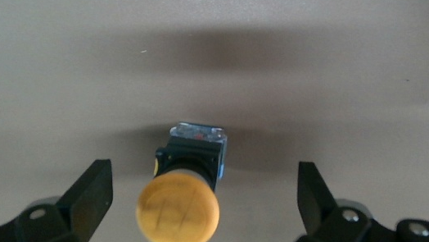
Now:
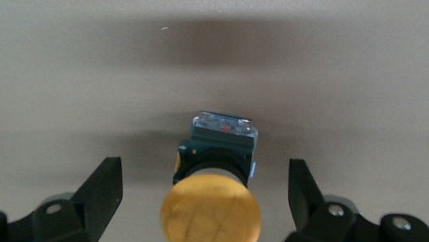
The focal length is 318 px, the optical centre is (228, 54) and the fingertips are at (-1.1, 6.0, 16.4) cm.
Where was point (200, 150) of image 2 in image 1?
[174, 155]
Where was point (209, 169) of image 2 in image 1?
[178, 170]
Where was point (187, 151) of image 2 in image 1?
[163, 156]
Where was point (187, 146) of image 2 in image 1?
[163, 152]
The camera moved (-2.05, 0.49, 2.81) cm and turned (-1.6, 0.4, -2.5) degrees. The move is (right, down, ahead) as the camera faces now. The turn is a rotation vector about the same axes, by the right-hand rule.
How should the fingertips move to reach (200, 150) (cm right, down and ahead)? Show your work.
Match in image 1: (174, 155)
Lens distortion: small
With the camera's turn undone = (174, 155) rotated by (1.6, -0.4, 2.5) degrees = (168, 143)
Disparity in x = 168 - 200 = -32 px
Pixels from centre = 168 - 228 = -60 px
Depth = (focal length · move right - pixels from centre · move ahead) / disparity = (318 · (-2.05) - (-60) · 2.81) / (-32) = (-651.9 - (-168.6)) / (-32) = -483.3 / (-32) = 15.1 cm
Right of the camera = (x - centre x) · depth / focal length = (200 - 228) · 15.1 / 318 = -1.3 cm
Down from the camera = (y - centre y) · depth / focal length = (150 - 54) · 15.1 / 318 = 4.6 cm
Offset = (right, down, depth) - fingertips = (-1.3, 4.6, 15.1) - (-1.1, 6.0, 16.4) = (-0.2, -1.4, -1.3) cm
Between the fingers? maybe
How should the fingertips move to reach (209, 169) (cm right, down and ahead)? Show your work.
Match in image 1: (178, 170)
Lens distortion: small
With the camera's turn undone = (178, 170) rotated by (1.6, -0.4, 2.5) degrees = (171, 158)
Disparity in x = 171 - 209 = -38 px
Pixels from centre = 171 - 228 = -57 px
Depth = (focal length · move right - pixels from centre · move ahead) / disparity = (318 · (-2.05) - (-57) · 2.81) / (-38) = (-651.9 - (-160.17)) / (-38) = -491.73 / (-38) = 12.9 cm
Right of the camera = (x - centre x) · depth / focal length = (209 - 228) · 12.9 / 318 = -0.8 cm
Down from the camera = (y - centre y) · depth / focal length = (169 - 54) · 12.9 / 318 = 4.7 cm
Offset = (right, down, depth) - fingertips = (-0.8, 4.7, 12.9) - (-1.1, 6.0, 16.4) = (0.3, -1.3, -3.5) cm
Between the fingers? maybe
